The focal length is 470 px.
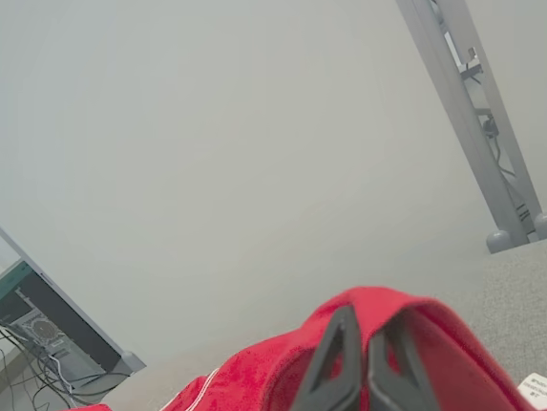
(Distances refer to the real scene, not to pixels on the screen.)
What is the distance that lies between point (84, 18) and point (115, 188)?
0.295 m

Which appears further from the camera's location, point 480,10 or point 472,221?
point 472,221

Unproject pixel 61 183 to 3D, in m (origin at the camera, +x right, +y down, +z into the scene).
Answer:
(-0.401, -0.039, 0.991)

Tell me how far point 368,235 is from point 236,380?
44.9 cm

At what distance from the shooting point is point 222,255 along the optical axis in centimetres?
91.9

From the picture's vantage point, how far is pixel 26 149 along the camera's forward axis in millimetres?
983

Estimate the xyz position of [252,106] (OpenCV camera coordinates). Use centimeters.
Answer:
(-2.9, -14.9, 74.4)

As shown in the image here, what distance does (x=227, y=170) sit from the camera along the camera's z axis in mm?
820

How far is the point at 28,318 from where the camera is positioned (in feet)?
4.767

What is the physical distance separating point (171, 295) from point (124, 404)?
46.0 centimetres

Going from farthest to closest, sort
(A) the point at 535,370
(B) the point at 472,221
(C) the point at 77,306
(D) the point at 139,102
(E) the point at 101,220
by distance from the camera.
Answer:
1. (C) the point at 77,306
2. (E) the point at 101,220
3. (D) the point at 139,102
4. (B) the point at 472,221
5. (A) the point at 535,370

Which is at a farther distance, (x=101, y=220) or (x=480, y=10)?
(x=101, y=220)

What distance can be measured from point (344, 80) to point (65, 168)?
0.578 meters

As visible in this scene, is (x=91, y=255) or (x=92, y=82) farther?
(x=91, y=255)

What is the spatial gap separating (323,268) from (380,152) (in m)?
0.250

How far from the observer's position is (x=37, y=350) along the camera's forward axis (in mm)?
1499

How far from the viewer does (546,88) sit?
56.2 centimetres

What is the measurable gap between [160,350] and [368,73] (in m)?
0.815

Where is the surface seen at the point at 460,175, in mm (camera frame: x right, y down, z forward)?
(271, -45, 657)

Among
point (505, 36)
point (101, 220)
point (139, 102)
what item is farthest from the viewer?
point (101, 220)

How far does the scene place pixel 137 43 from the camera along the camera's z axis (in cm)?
77.5

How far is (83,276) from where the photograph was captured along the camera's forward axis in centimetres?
110.8

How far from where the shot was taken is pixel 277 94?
71.9cm
